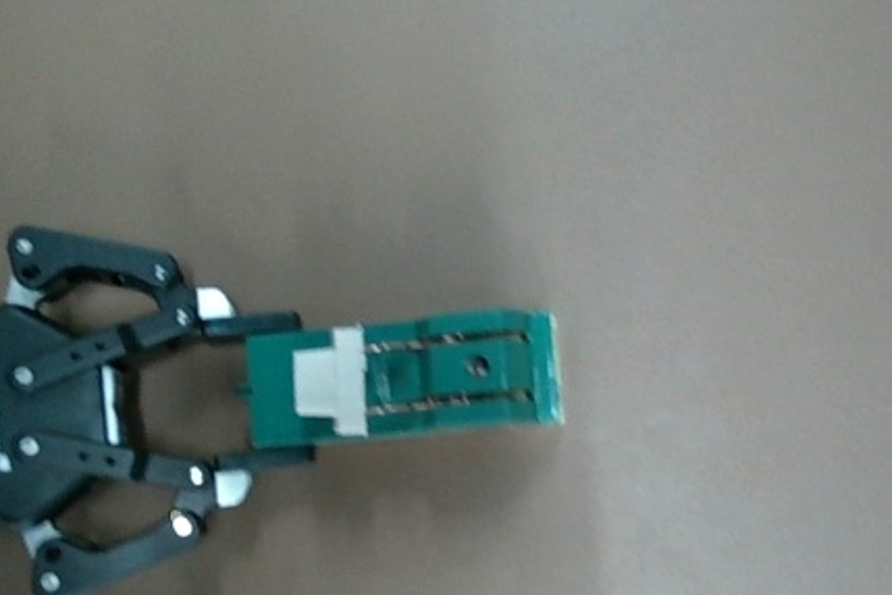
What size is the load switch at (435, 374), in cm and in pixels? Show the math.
Actual size ~ 12.1 cm
Edges: (244, 395), (559, 362)
Apparent size = sqrt((559 - 244)**2 + (395 - 362)**2) = 317 px
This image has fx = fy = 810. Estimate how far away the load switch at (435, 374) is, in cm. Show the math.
Distance from the camera = focal length * actual size / apparent size = 810 * 12.1 / 317 = 30.9 cm
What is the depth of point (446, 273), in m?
0.336
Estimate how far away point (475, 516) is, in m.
0.330
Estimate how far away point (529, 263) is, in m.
0.335
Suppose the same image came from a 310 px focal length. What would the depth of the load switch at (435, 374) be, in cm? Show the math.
Distance from the camera = focal length * actual size / apparent size = 310 * 12.1 / 317 = 11.8 cm
